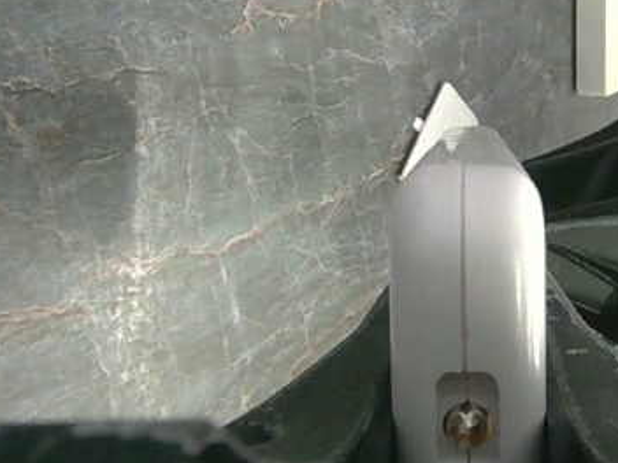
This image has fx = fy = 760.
Query: depth of the spot at (109, 207)
Result: About 8.2 inches.
Query: depth of the spot at (227, 60)
Result: About 9.0 inches.
Query: depth of the spot at (515, 355)
Result: About 3.2 inches.
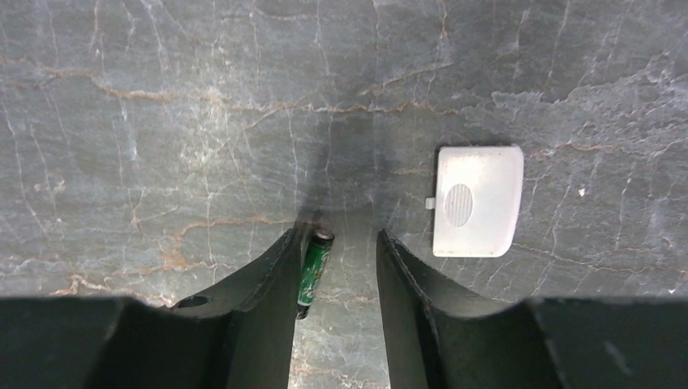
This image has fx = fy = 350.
Query: depth of the spot at (234, 139)
Result: About 5.4 inches.
Query: depth of the spot at (429, 147)
Result: About 5.6 inches.
Query: depth of the spot at (250, 23)
Result: About 4.9 inches.
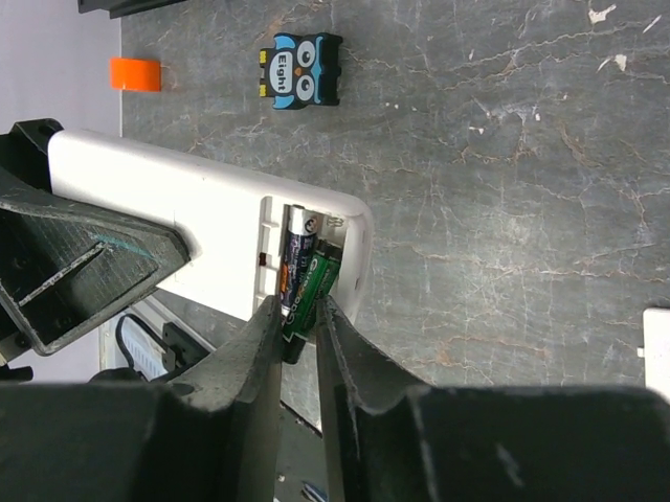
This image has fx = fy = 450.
Query: depth of the spot at (486, 85)
Result: About 10.4 inches.
Query: depth of the spot at (518, 177)
Result: About 10.4 inches.
Query: depth of the spot at (260, 325)
Result: About 4.5 inches.
